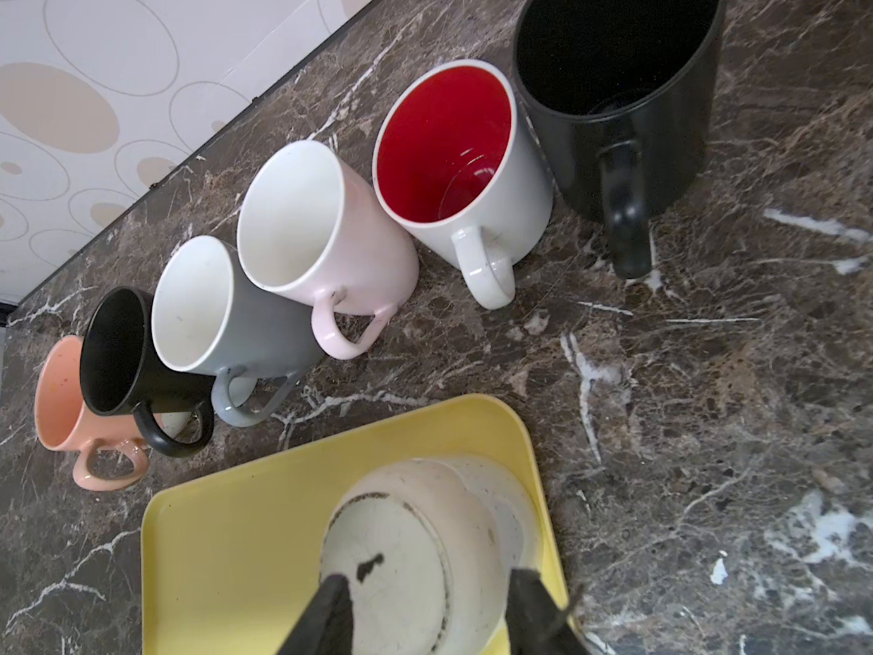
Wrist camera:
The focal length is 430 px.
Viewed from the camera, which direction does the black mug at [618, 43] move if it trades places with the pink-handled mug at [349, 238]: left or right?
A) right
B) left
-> B)
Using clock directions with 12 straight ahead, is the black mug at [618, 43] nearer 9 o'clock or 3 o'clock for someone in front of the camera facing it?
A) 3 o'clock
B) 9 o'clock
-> B)
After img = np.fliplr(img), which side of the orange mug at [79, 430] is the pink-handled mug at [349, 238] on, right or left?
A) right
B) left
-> B)
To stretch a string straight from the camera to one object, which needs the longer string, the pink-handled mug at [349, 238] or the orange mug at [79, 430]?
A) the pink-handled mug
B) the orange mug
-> B)
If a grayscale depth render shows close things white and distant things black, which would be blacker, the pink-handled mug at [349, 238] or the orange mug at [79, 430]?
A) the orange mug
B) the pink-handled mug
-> A)
